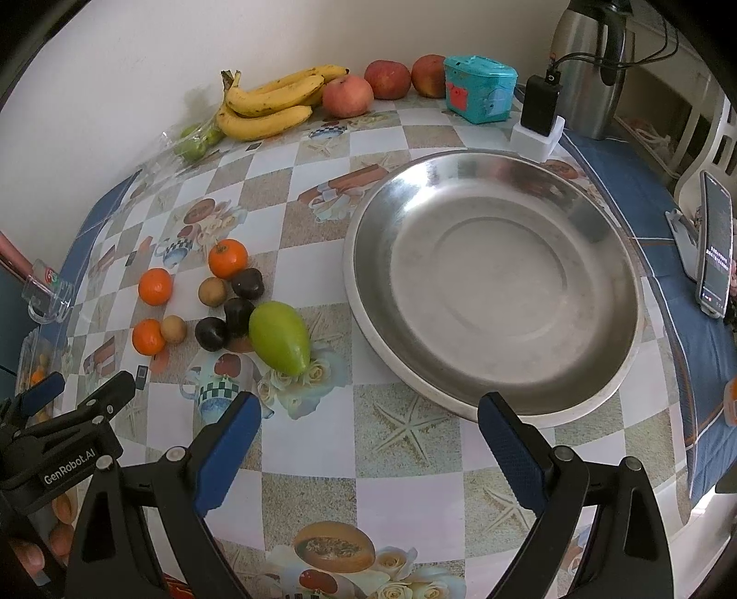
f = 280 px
Q1. Depth to the surface at (x=372, y=78), please.
A1. 31.0 cm.

Q2. Say the depth of the surface at (x=375, y=548).
A2. 13.2 cm.

Q3. What's the depth of the surface at (x=328, y=524) in this frame?
A3. 14.2 cm.

Q4. What's the camera's distance to the surface at (x=379, y=411)?
A4. 17.1 cm.

Q5. When you look at this photo, can you tell me which of the two, the surface at (x=305, y=130) or the surface at (x=277, y=360), is positioned farther away from the camera that took it?
A5. The surface at (x=305, y=130).

Q6. Give the depth of the surface at (x=534, y=320) relative to the camera.
A6. 17.8 cm.

